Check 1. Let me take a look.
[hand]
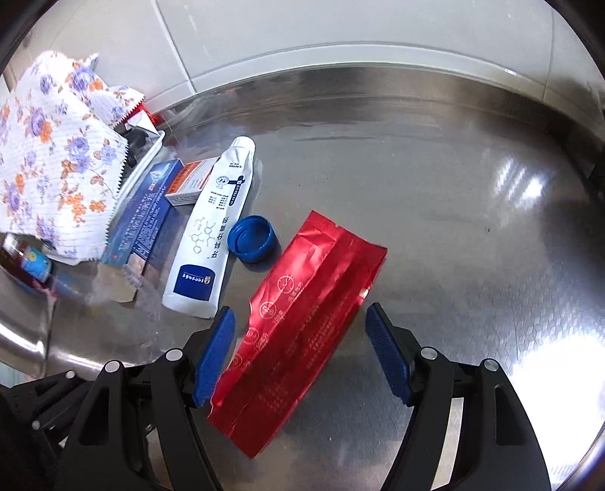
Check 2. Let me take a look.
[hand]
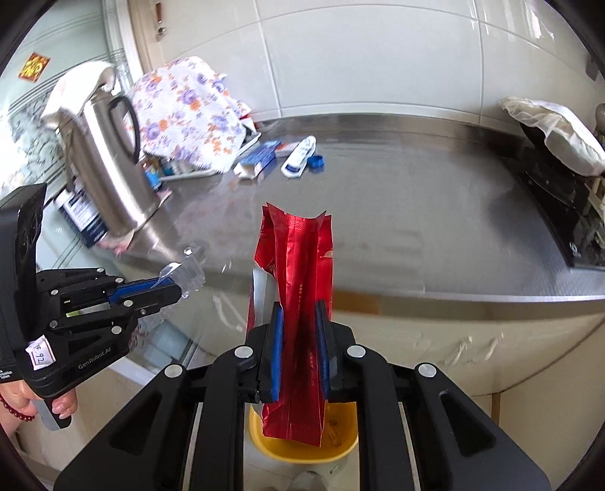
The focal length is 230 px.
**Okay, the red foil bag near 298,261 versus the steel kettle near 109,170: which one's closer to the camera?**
the red foil bag

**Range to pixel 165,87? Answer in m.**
0.427 m

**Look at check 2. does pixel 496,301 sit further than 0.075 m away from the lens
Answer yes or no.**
yes

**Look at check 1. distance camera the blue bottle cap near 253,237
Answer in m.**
0.154 m

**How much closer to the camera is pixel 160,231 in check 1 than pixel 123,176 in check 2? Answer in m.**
0.157 m

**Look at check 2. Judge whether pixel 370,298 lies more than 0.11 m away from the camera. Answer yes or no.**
yes

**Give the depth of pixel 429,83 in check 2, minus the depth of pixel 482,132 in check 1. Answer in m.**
0.224 m

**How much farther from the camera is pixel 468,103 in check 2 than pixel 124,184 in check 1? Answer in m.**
0.173 m

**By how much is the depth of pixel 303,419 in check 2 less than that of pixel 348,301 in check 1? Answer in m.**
0.030 m

